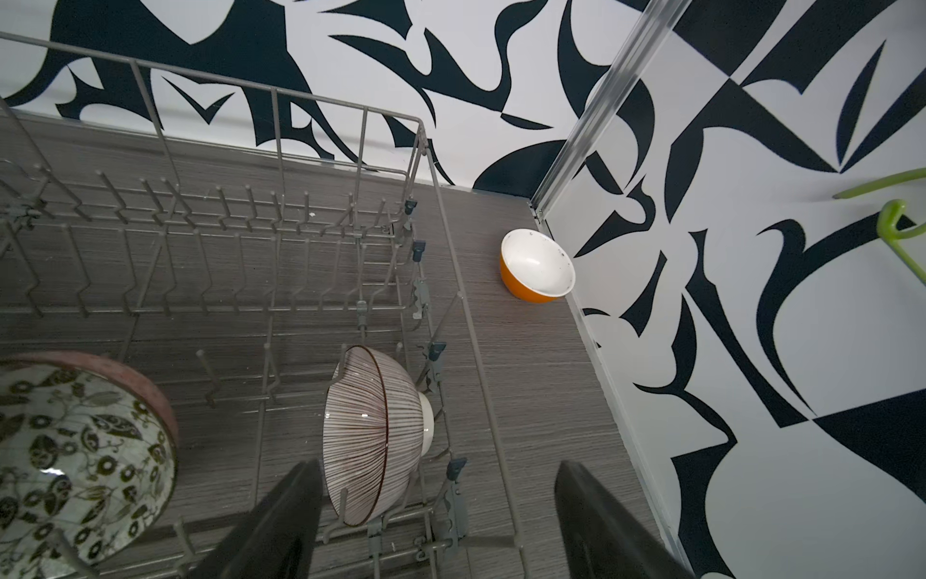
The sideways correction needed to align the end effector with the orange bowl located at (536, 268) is 14 centimetres right.
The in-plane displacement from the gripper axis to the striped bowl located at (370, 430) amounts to 6 centimetres left and 11 centimetres down.
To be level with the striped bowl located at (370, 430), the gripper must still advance 11 centimetres.
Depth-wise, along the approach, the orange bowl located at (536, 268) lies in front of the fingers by 41 centimetres.
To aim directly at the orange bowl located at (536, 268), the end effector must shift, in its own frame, down.
